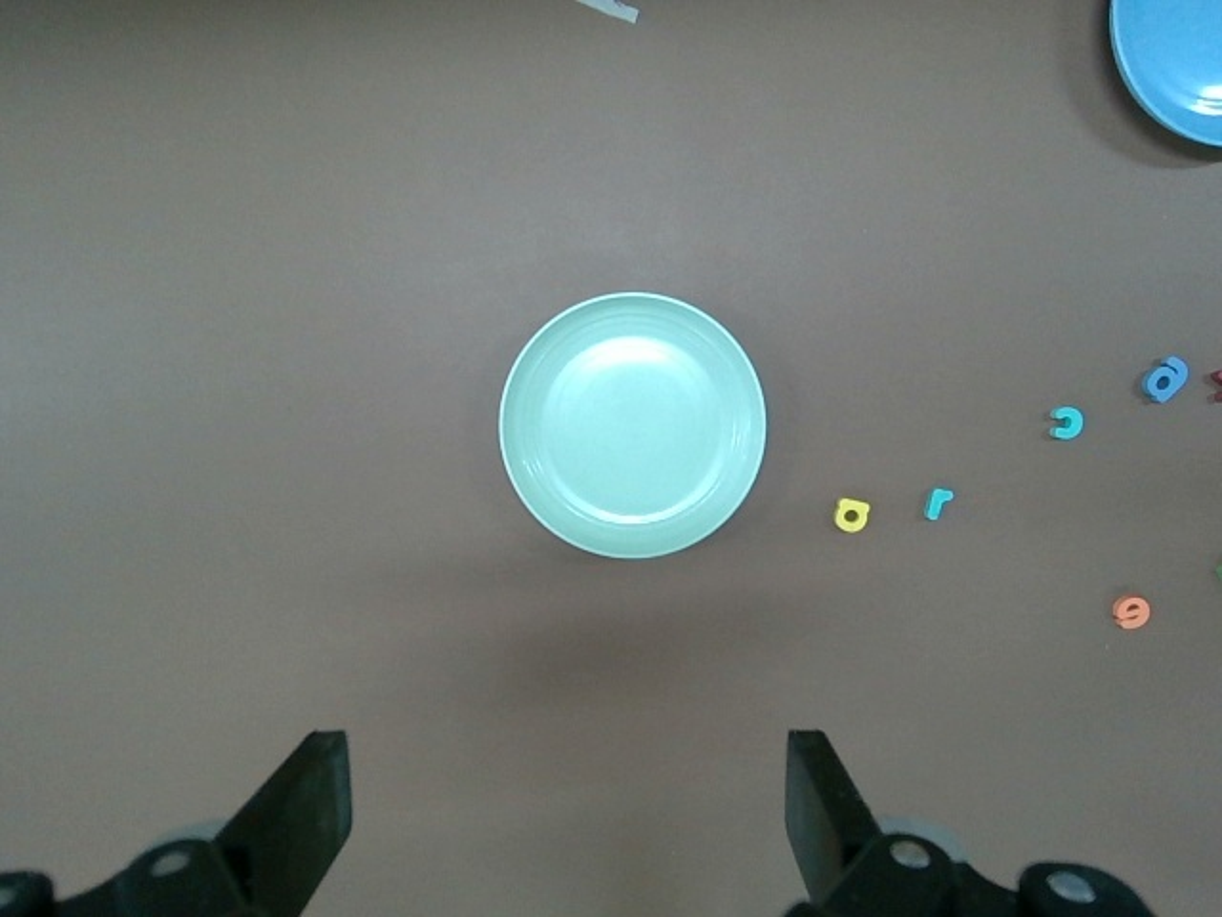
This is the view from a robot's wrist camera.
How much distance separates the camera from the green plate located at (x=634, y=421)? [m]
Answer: 0.564
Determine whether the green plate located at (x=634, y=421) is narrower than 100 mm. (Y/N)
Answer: N
